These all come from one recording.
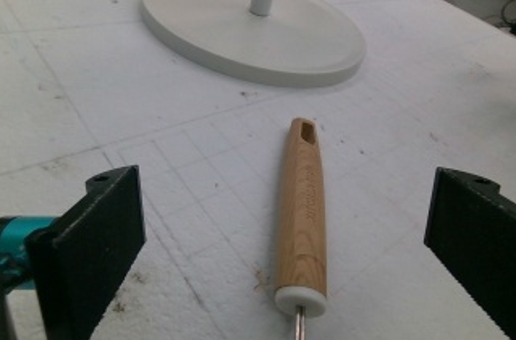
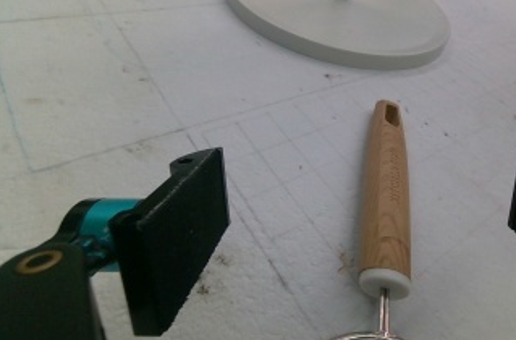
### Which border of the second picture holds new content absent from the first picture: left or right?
left

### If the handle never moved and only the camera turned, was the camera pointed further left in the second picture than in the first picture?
yes

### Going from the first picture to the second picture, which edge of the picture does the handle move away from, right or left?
left

